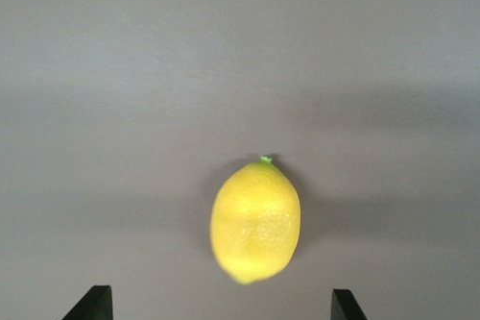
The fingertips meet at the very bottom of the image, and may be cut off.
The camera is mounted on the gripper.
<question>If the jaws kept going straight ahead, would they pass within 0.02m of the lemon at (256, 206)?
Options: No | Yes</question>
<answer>No</answer>
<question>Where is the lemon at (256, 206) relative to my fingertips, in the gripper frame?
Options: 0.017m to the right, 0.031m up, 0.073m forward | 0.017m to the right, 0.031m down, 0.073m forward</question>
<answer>0.017m to the right, 0.031m up, 0.073m forward</answer>
